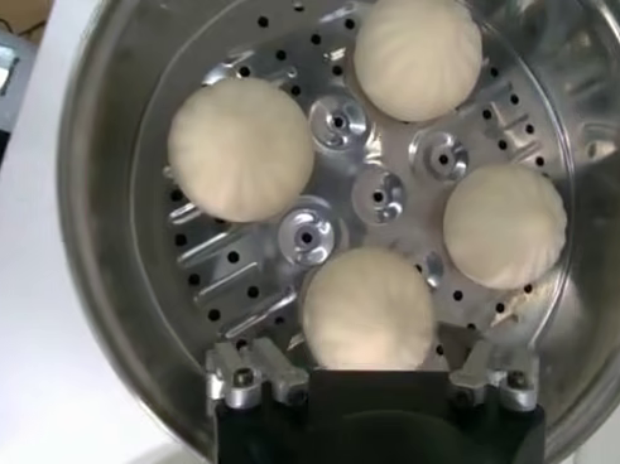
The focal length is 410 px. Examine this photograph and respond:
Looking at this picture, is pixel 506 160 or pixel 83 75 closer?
pixel 83 75

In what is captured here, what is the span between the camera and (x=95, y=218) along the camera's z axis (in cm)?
17.5

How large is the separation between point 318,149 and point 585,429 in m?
0.203

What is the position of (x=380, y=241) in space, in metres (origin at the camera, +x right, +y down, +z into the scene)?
(0.044, 0.006, 0.250)

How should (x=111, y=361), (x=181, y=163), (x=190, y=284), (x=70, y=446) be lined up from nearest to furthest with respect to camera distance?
(x=111, y=361)
(x=181, y=163)
(x=190, y=284)
(x=70, y=446)

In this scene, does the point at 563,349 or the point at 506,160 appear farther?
the point at 506,160

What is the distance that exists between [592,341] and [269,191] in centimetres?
19.1

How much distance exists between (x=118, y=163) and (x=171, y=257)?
0.057 metres

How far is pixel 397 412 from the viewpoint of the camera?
137 millimetres

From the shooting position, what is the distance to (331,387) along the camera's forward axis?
0.507 feet

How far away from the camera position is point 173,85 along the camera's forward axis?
231mm

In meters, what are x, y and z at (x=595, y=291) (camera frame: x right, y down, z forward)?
(0.162, 0.034, 0.220)

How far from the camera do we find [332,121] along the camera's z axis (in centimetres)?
25.0

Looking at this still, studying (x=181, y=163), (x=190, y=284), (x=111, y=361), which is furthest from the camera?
(x=190, y=284)

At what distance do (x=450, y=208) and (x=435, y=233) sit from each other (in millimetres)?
19

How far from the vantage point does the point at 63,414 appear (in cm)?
36.3

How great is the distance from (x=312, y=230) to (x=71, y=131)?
0.127 metres

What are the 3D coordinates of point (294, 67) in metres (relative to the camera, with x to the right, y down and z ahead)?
(-0.008, -0.099, 0.251)

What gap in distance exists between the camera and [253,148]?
0.669 ft

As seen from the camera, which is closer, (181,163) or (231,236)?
(181,163)

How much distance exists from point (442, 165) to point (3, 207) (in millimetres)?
359

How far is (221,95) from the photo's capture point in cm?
20.6

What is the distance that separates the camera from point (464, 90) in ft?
0.758
